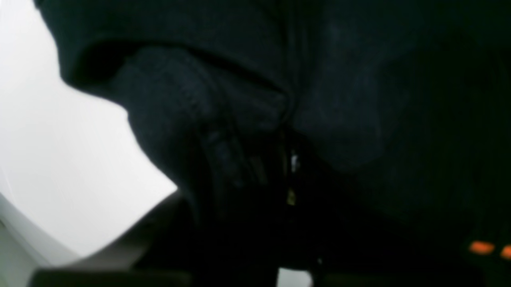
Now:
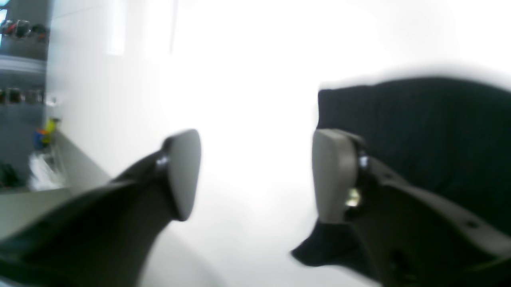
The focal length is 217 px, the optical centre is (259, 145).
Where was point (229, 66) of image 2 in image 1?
out of view
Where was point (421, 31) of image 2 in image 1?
out of view
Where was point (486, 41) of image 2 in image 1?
out of view
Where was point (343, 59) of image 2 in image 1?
out of view
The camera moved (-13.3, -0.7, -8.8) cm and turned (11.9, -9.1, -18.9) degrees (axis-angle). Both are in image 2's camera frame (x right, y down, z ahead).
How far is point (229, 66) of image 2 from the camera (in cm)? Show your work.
In image 1: out of view, so can't triangulate
Depth: about 30.8 cm
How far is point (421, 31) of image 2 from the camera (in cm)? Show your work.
In image 1: out of view, so can't triangulate
Depth: about 17.8 cm
